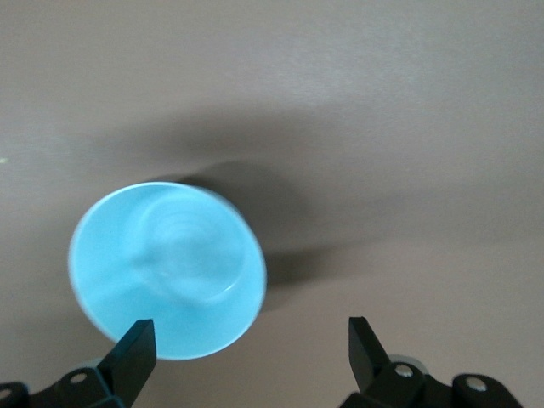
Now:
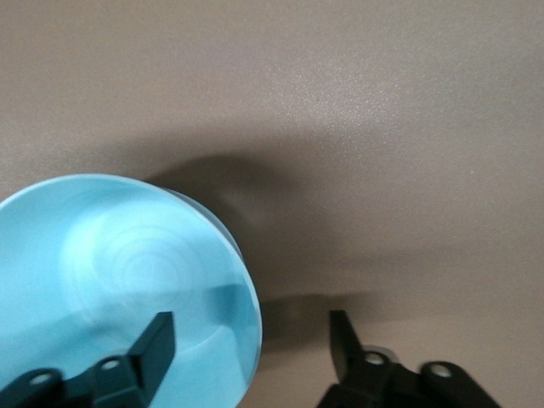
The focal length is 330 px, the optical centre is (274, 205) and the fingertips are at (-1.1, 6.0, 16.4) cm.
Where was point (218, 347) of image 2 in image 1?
[235, 293]
